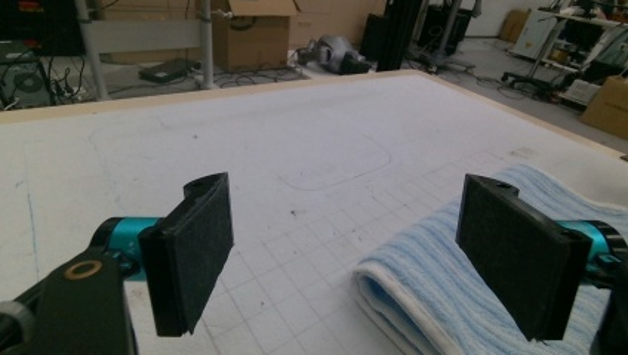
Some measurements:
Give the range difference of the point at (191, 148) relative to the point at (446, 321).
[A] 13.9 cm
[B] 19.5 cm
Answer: A
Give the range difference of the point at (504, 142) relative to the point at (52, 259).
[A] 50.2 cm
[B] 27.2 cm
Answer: B
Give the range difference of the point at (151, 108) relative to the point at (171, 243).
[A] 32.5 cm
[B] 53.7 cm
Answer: A
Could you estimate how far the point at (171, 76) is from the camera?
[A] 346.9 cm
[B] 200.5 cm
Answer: B
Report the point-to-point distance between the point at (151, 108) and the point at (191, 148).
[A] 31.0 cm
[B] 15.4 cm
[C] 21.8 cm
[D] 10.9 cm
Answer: D
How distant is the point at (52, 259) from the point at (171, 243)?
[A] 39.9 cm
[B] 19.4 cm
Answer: B
